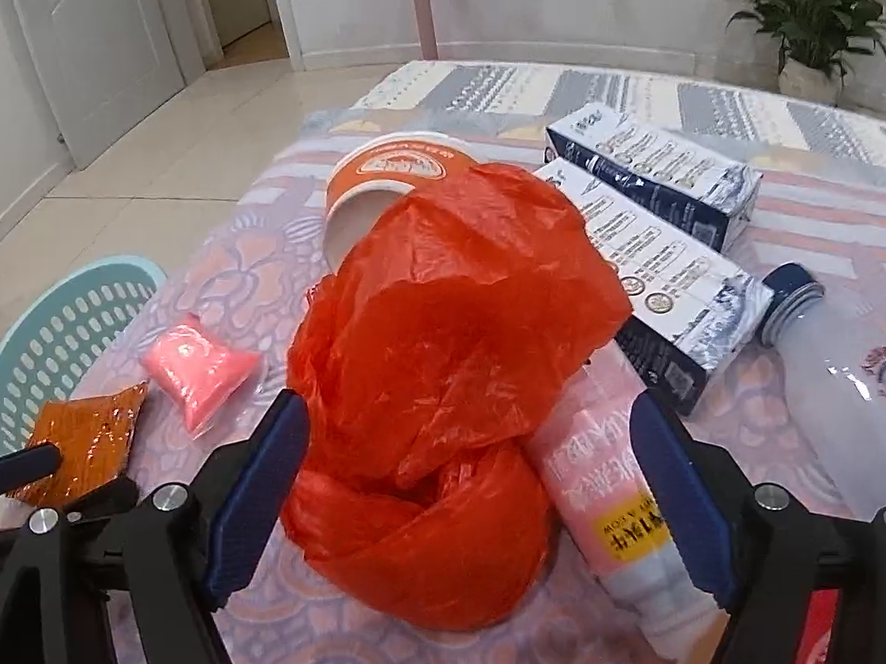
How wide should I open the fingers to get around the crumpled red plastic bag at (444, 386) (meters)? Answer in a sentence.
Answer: Edge to edge, the crumpled red plastic bag at (444, 386) spans 0.076 meters.
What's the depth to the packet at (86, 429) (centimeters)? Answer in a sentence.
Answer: The distance from the camera to the packet at (86, 429) is 18.1 centimeters.
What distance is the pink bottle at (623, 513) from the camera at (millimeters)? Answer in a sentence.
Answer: Looking through the camera, the pink bottle at (623, 513) is about 125 millimeters away.
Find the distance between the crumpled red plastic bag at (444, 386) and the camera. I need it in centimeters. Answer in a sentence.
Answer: The distance from the camera to the crumpled red plastic bag at (444, 386) is 11.9 centimeters.
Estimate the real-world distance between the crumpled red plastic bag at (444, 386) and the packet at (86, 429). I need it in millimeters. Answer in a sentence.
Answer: The real-world distance between the crumpled red plastic bag at (444, 386) and the packet at (86, 429) is approximately 205 millimeters.
